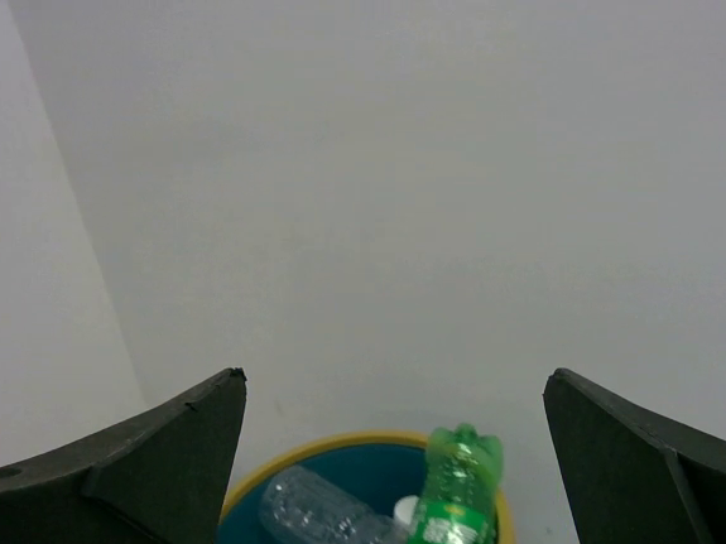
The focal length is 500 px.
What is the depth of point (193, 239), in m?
0.693
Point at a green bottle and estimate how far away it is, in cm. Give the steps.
Pixel: (452, 535)
Endpoints: (416, 509), (491, 523)
Apparent size = sqrt((491 - 416)**2 + (523 - 509)**2) = 76 px
True size ~ 5.3 cm
Distance = focal length * true size / apparent size = 500 * 5.3 / 76 = 34.9 cm
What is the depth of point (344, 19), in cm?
44.7
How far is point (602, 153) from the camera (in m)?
0.373
